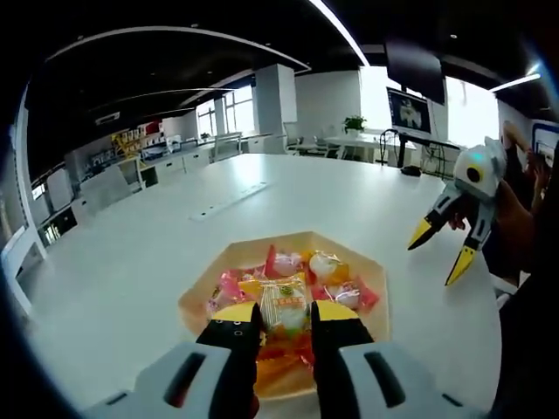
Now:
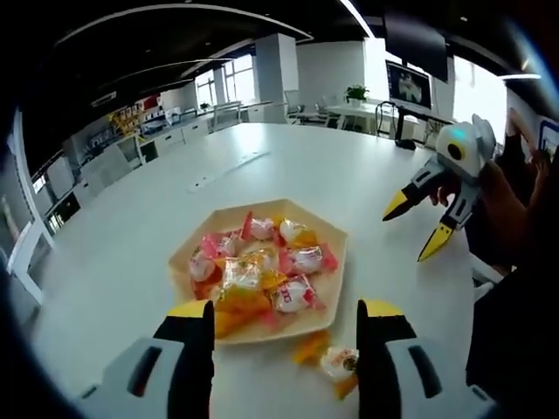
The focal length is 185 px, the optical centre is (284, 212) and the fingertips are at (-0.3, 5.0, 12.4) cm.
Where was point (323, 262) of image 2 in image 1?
[361, 297]
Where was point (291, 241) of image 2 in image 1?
[326, 276]
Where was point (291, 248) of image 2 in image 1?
[326, 284]
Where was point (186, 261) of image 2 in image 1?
[203, 303]
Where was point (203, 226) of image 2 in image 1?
[218, 261]
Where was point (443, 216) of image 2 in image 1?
[466, 239]
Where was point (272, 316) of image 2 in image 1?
[312, 360]
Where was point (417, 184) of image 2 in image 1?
[438, 211]
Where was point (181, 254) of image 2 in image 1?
[194, 294]
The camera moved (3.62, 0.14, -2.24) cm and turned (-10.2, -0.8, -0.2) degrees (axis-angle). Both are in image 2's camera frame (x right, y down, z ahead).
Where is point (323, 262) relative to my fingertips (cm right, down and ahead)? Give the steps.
Same point in image 1: (361, 297)
Lens distortion: too large to triangulate
Depth by eye ≈ 19.5 cm
Right of the camera ≈ 4.2 cm
Down from the camera ≈ 5.4 cm
Offset = (right, down, depth) - fingertips = (4.2, 5.4, 19.5) - (-0.3, 5.0, 12.4) = (4.5, 0.4, 7.1) cm
Is that point where the fingertips would close? no
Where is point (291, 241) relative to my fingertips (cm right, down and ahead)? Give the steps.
Same point in image 1: (326, 276)
Lens distortion: small
Without the rotation = (326, 276) rotated by (10.2, 0.8, 0.2) degrees = (327, 241)
Disparity in x = 327 - 291 = 36 px
Pixels from centre = 327 - 284 = 43 px
Depth = (focal length · move right - pixels from centre · move ahead) / disparity = (185 · 3.62 - 43 · (-2.24)) / 36 = (669.7 - (-96.32)) / 36 = 766.02 / 36 = 21.3 cm
Right of the camera = (x - centre x) · depth / focal length = (291 - 284) · 21.3 / 185 = 0.8 cm
Down from the camera = (y - centre y) · depth / focal length = (241 - 212) · 21.3 / 185 = 3.3 cm
Offset = (right, down, depth) - fingertips = (0.8, 3.3, 21.3) - (-0.3, 5.0, 12.4) = (1.1, -1.7, 8.9) cm
Is that point where the fingertips would close? no
